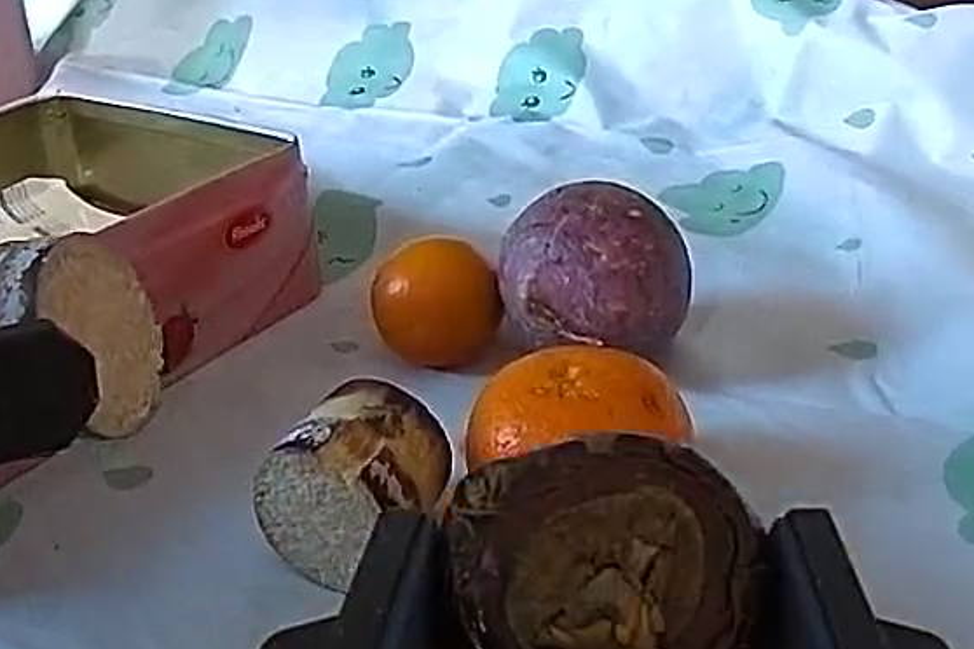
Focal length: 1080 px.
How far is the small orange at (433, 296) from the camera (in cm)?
28.4
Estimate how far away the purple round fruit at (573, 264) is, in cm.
27.3
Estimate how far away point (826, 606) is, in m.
0.098
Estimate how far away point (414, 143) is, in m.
0.449
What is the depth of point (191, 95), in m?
0.514
